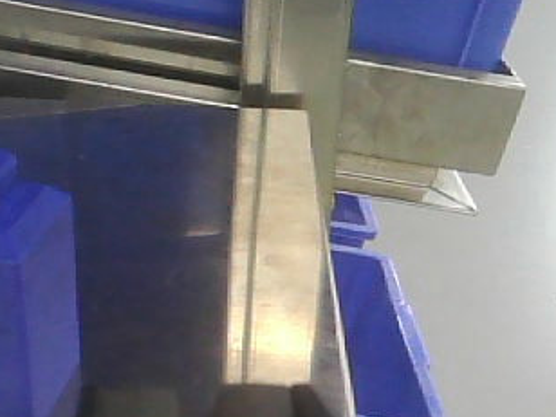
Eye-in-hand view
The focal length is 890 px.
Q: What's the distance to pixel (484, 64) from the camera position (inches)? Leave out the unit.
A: 25.5
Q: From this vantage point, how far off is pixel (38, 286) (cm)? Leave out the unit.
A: 27.0
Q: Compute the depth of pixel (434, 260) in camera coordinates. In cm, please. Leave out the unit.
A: 205.5
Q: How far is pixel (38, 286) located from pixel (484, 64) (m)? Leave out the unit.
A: 0.453
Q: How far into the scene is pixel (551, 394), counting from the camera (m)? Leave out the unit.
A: 1.674
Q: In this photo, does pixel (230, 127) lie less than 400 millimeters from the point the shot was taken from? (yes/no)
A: No
